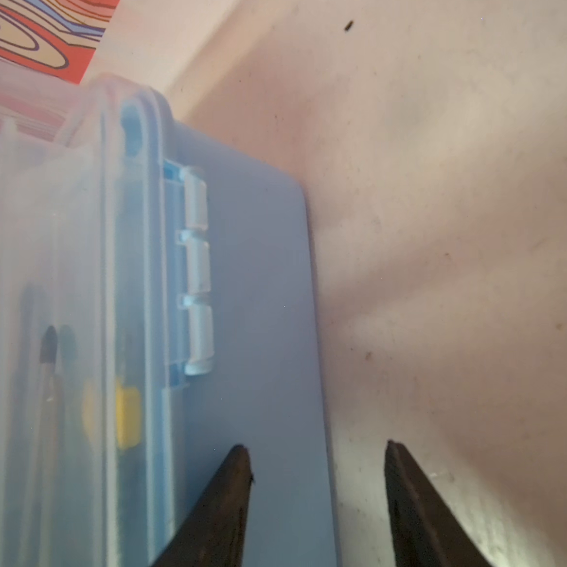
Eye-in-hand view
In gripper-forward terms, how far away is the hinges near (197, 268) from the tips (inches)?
1.1 inches more.
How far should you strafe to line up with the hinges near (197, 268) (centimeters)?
About 3.3 centimeters left, I think.
